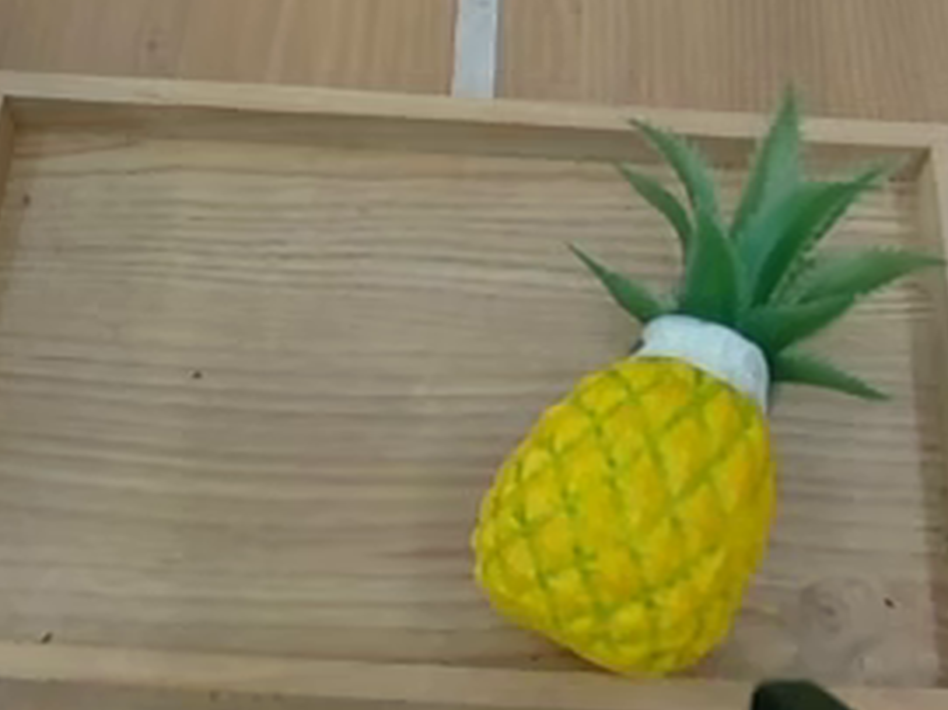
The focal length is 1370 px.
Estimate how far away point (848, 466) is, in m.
0.335
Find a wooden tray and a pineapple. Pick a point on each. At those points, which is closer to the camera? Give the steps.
Wooden tray: pixel (232, 341), depth ≈ 34.5 cm
Pineapple: pixel (631, 512), depth ≈ 26.8 cm
Comparison: 26.8 < 34.5
Answer: pineapple
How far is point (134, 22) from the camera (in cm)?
40.0
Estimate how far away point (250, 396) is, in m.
0.339
